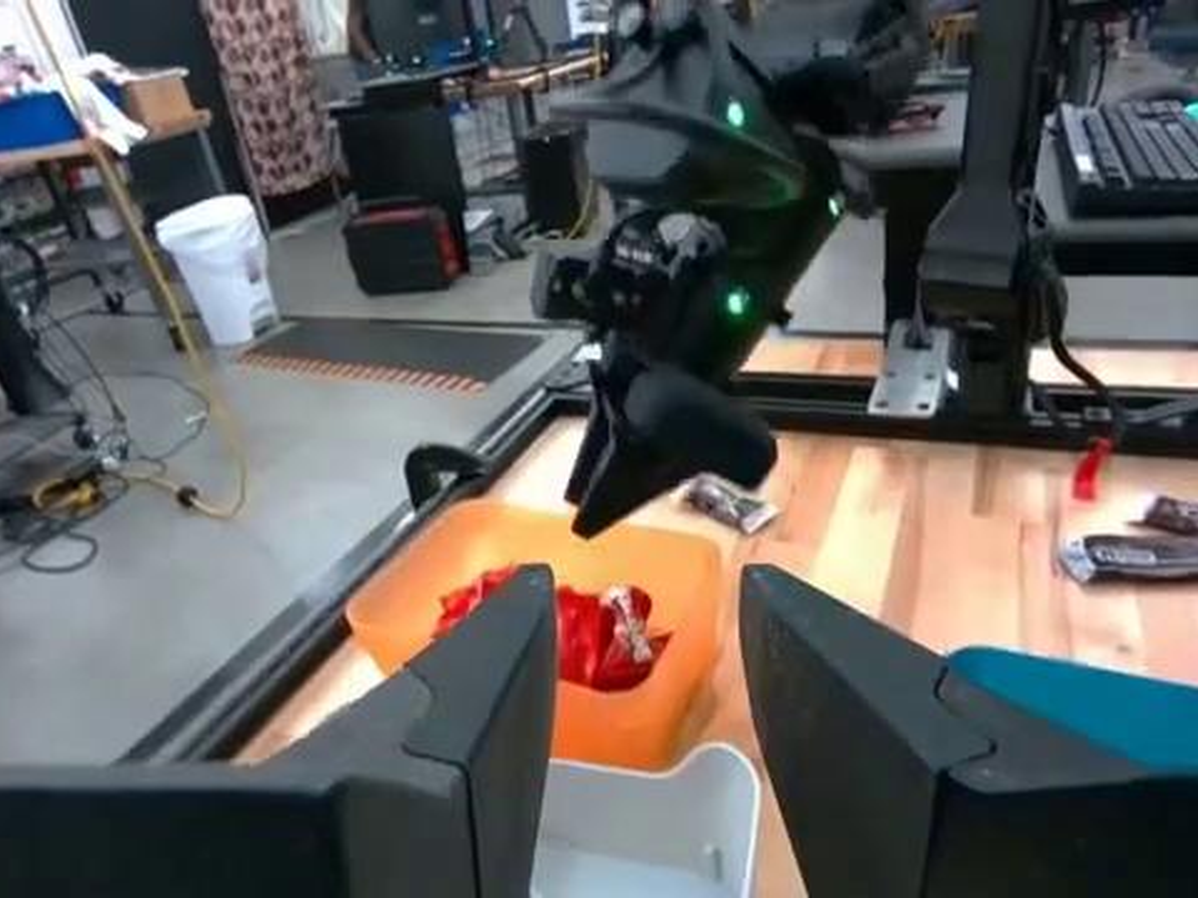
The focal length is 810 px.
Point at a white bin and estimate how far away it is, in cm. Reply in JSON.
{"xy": [210, 235], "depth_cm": 370.5}
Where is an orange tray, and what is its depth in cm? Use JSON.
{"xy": [615, 727], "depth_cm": 36.8}
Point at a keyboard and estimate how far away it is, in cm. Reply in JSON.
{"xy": [1144, 163], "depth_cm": 86.5}
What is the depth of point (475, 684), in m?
0.07
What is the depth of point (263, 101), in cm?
524.8
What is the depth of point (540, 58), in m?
5.18
